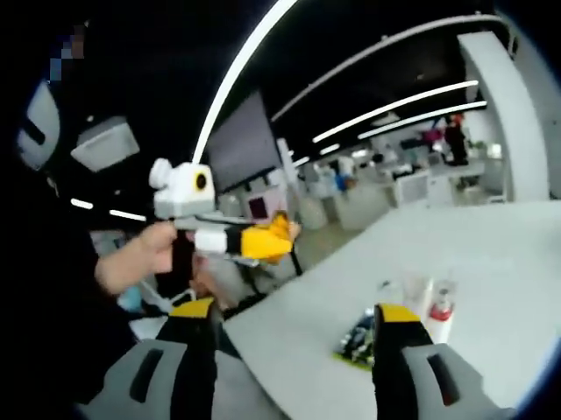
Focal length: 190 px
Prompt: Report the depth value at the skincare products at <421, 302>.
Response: Close to 203 millimetres.

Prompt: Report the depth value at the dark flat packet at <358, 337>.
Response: Close to 330 millimetres.

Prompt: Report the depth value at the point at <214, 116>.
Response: Close to 2282 millimetres.

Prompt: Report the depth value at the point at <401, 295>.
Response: Close to 403 millimetres.

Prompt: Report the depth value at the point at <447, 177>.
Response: Close to 1635 millimetres.

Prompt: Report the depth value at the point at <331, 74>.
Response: Close to 2237 millimetres.

